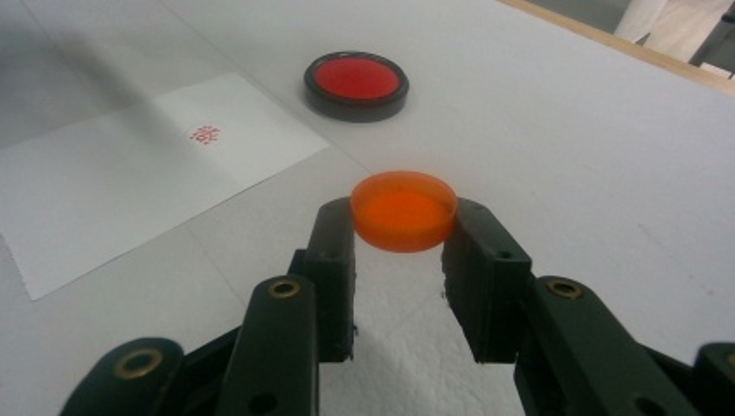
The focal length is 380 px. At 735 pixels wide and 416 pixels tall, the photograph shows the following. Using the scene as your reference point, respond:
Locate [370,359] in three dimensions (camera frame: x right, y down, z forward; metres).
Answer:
(0.001, 0.056, 0.137)

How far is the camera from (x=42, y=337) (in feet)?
0.435

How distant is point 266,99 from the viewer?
243 millimetres

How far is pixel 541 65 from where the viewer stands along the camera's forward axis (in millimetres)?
310

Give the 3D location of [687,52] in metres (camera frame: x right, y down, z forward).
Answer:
(1.575, -0.760, 1.840)

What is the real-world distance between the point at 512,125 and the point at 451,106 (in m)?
0.042

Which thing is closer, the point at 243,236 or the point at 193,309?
the point at 193,309

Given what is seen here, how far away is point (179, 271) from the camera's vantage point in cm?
15.5

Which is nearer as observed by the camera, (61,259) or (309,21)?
(61,259)

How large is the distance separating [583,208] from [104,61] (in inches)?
12.48

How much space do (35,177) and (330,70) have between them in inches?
6.77

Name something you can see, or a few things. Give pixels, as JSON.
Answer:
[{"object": "flat orange cap", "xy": [403, 208]}]

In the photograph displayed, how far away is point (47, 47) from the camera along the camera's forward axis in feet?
0.859

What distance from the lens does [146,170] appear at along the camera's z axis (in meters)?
0.192

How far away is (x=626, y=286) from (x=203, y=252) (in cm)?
18.8

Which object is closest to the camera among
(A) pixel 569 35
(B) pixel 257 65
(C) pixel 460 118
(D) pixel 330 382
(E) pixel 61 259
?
(D) pixel 330 382

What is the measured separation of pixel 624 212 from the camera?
0.201 metres

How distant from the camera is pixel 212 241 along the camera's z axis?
0.543 ft
